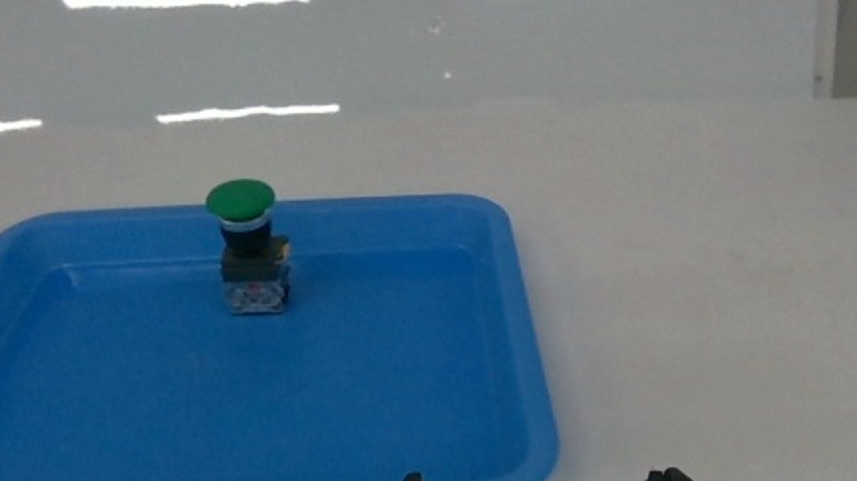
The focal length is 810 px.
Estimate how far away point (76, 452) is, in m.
0.392
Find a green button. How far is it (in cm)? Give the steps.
Position in the image: (245, 199)
Edge pixels: (207, 200), (273, 200)
Apparent size = 273 - 207 = 66 px
Actual size ≈ 3.6 cm
Distance from the camera = focal length · actual size / apparent size = 810 · 3.6 / 66 = 44.2 cm
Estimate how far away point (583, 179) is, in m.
0.615
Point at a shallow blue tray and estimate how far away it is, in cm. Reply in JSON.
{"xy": [86, 390], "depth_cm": 42.5}
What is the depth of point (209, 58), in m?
0.700
